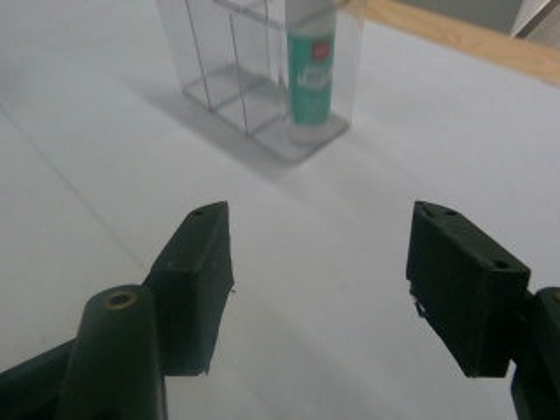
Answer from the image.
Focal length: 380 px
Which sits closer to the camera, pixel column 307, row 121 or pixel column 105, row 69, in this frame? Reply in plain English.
Pixel column 307, row 121, it seems.

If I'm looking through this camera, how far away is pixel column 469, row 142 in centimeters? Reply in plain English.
It's 23.9 cm away.

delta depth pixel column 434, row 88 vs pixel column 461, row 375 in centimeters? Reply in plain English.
About 12.6 cm.

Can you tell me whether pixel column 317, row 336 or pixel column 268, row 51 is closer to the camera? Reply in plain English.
Pixel column 317, row 336, by the look of it.

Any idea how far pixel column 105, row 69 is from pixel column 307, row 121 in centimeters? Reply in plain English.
Around 21.1 cm.

